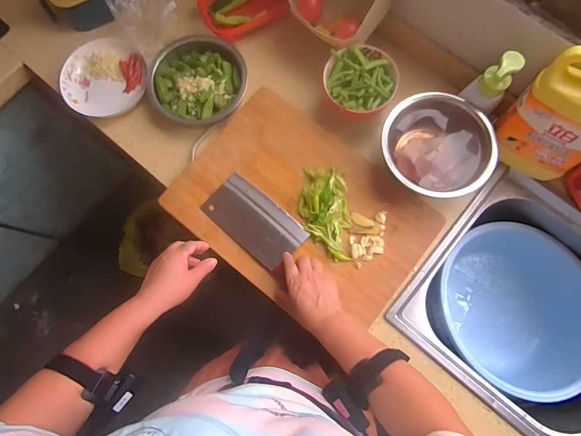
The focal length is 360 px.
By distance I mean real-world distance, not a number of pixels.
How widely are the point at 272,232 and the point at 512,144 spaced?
44.8cm

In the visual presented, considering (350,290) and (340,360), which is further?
(350,290)

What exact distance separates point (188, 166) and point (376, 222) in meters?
0.37

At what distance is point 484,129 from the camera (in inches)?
23.96

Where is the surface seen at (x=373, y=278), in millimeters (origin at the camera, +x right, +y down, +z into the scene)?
(147, 109, 634)

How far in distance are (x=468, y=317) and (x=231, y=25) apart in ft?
2.67

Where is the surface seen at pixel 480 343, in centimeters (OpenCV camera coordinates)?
(40.9, 26.9, 76.5)

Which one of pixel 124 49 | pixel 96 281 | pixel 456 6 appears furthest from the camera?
pixel 96 281

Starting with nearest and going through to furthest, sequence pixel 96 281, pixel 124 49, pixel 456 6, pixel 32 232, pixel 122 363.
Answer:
pixel 122 363
pixel 456 6
pixel 124 49
pixel 32 232
pixel 96 281

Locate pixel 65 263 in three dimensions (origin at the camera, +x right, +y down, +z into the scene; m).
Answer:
(-0.918, 0.186, 1.451)

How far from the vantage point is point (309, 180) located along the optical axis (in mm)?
672

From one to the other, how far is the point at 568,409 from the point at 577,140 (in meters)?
0.49

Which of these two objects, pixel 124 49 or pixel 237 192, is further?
pixel 124 49

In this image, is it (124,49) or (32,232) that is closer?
(124,49)

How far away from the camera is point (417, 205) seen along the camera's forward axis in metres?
0.65

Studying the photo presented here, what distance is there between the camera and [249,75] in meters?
0.75

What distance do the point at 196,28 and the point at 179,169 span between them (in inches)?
13.28

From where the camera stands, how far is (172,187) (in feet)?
2.21

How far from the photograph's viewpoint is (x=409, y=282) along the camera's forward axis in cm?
64.0

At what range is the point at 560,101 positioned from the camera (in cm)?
52.6

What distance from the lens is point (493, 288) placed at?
0.79 m

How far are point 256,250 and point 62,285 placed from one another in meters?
1.23

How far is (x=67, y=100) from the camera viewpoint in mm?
720
